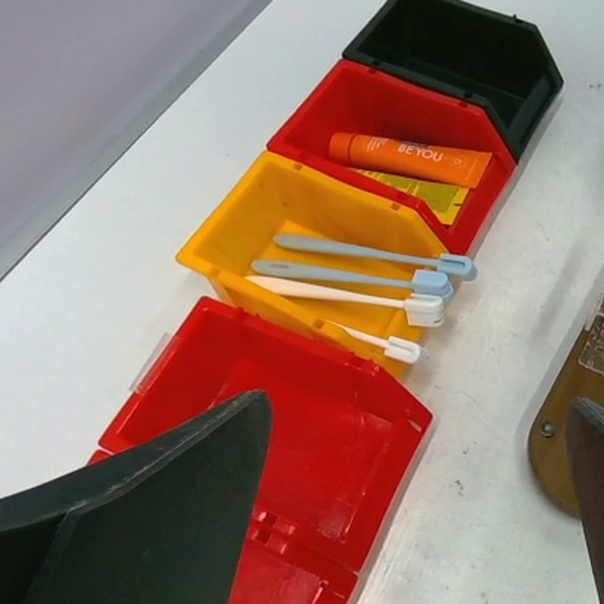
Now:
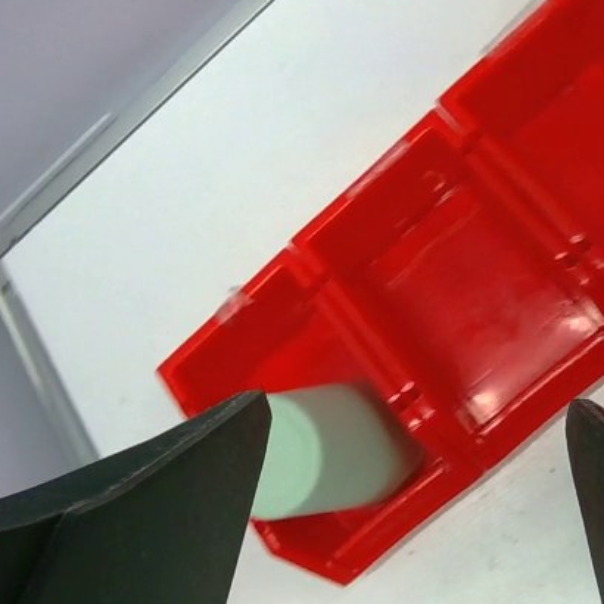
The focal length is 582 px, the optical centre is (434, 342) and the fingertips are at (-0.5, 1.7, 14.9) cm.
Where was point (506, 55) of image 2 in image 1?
[153, 385]
